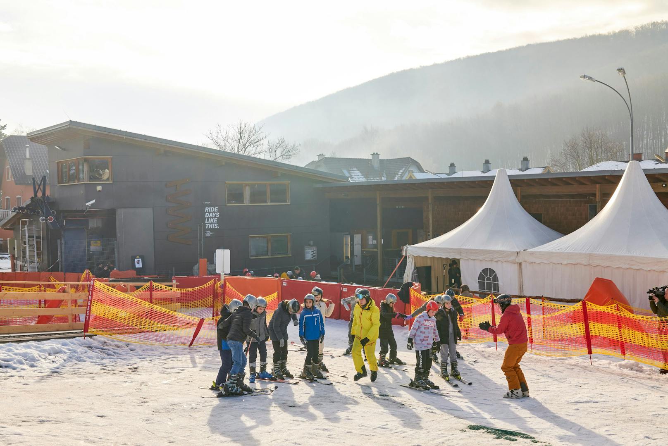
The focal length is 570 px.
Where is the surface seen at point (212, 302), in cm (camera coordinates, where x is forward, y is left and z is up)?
(1994, 424, -278)

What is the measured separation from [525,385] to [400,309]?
23.4 feet

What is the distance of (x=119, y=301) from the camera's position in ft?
49.9

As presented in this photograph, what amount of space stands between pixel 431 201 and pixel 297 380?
17.8 metres

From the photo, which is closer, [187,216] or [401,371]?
[401,371]

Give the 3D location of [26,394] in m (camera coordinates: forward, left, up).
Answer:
(9.06, 4.88, -2.72)

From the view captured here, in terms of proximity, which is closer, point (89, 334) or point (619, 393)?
point (619, 393)

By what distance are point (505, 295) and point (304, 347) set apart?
6.00 m

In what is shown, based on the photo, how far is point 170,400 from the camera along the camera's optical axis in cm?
917

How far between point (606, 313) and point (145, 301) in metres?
12.0

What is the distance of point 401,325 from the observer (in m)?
16.8

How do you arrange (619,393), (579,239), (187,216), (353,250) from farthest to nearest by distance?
(353,250), (187,216), (579,239), (619,393)

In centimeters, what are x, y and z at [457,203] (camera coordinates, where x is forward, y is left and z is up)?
(2916, -629, 101)

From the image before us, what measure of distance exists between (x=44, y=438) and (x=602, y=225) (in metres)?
16.1

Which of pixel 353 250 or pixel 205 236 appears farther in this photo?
pixel 353 250

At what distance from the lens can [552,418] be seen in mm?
8648

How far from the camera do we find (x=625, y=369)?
11.6m

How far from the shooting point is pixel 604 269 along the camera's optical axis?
16906 millimetres

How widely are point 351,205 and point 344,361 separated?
72.9ft

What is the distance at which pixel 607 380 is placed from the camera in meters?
10.8

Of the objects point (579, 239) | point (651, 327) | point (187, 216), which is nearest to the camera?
point (651, 327)

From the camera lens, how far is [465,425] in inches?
323

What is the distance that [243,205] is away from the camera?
29953 mm
